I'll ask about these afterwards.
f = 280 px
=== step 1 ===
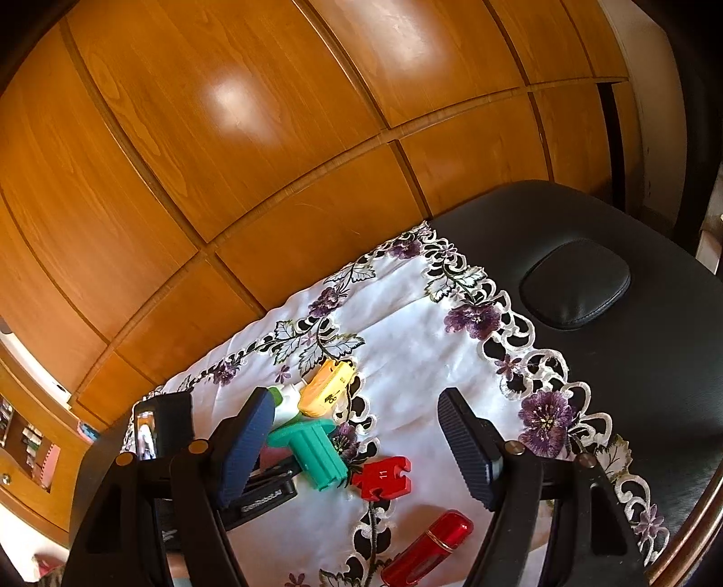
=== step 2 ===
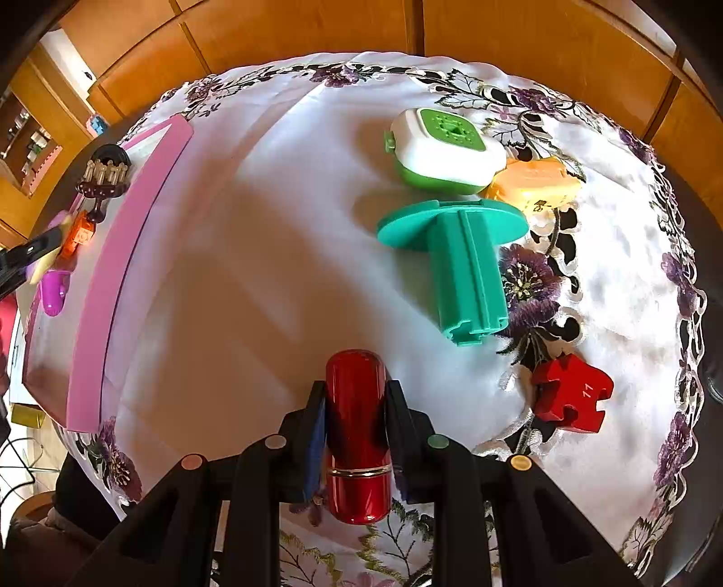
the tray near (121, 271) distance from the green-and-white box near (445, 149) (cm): 23.2
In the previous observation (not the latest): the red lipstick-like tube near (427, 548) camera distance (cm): 12.8
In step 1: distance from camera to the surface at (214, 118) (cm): 32.4
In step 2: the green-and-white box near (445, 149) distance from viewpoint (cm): 11.2
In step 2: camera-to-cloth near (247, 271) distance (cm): 15.0
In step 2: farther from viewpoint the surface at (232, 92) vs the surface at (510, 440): surface at (232, 92)
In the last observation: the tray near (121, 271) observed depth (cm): 15.6
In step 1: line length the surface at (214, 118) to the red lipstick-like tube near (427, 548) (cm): 58.0
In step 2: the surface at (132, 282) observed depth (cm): 16.1
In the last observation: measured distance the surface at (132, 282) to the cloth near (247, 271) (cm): 10.9
